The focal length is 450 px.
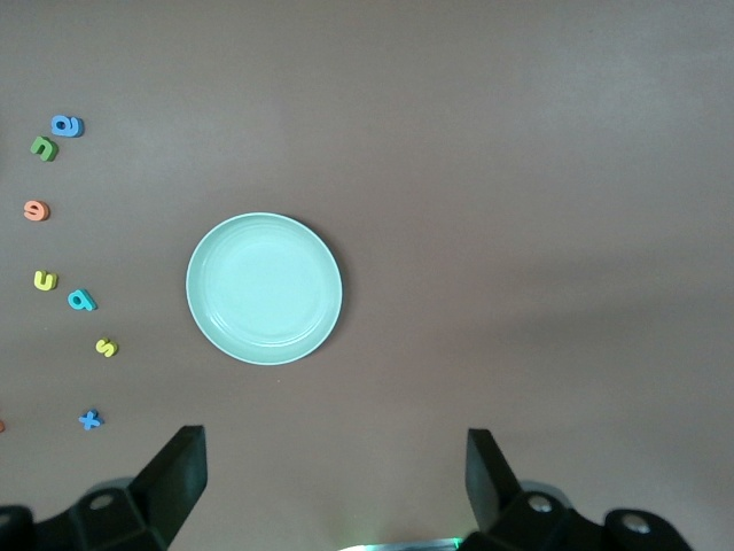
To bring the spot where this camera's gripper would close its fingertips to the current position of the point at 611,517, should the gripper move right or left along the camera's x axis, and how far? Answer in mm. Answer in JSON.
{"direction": "right", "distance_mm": 65}

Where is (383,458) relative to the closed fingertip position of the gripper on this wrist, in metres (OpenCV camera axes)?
(0.030, 0.200, 0.471)

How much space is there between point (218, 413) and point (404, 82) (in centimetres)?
50.7

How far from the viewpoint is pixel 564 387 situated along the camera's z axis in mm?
604

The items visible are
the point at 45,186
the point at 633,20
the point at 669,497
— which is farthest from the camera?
the point at 669,497

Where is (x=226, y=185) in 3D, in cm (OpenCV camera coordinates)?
(-18.0, -11.6, 55.7)

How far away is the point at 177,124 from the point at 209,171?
6.7cm

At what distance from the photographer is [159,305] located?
0.594 metres

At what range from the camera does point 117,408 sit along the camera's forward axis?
0.629 metres

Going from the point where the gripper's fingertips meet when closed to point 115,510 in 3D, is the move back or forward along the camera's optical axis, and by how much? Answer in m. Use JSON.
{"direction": "back", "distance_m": 0.061}

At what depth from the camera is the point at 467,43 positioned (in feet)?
1.690

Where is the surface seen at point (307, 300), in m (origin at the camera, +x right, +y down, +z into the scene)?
(-0.081, 0.030, 0.582)

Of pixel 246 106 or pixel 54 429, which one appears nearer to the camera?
pixel 246 106

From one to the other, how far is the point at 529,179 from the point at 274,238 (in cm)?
32.6

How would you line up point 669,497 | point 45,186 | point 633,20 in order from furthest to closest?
point 669,497, point 45,186, point 633,20

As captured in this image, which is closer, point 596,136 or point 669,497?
point 596,136

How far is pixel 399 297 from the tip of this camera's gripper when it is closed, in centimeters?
42.3

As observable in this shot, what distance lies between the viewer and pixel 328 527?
0.663 meters

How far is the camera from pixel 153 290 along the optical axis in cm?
59.0

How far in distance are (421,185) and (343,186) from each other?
0.097m

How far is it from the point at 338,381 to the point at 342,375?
0.010m

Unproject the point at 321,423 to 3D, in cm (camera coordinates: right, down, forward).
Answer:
(-6.8, 20.5, 62.5)

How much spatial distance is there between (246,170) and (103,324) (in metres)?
0.292

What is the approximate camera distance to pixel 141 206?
22.26 inches

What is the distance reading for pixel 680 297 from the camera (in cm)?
57.3

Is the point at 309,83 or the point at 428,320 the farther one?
the point at 428,320

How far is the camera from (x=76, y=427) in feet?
2.091
